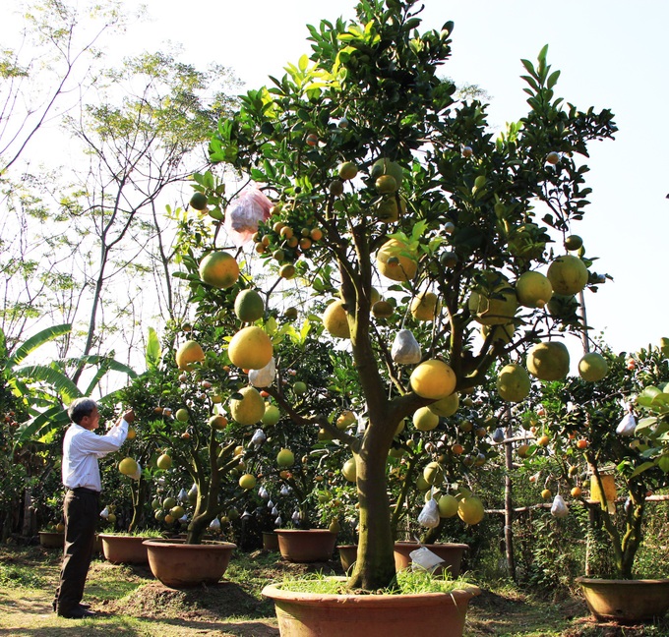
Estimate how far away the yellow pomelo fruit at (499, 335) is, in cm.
245.1
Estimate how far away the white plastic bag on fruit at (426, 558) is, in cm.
293.8
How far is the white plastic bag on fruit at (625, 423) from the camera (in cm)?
376.2
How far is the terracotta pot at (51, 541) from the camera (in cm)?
879.7
